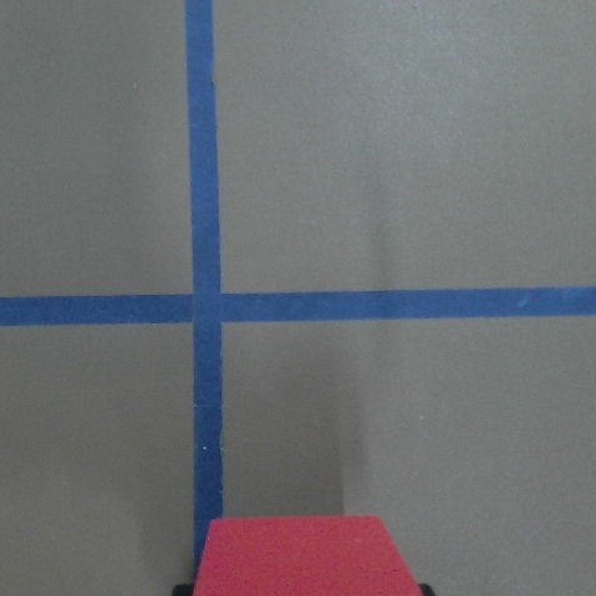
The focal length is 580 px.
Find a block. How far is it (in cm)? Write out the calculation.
Position in the image: (290, 556)
Edges: (203, 556), (401, 556)
Apparent size = 401 - 203 = 198 px
Actual size ≈ 5.2 cm
Depth = focal length × actual size / apparent size = 580 × 5.2 / 198 = 15.2 cm
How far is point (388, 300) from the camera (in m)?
0.201
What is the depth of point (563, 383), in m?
0.198
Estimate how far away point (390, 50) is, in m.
0.209
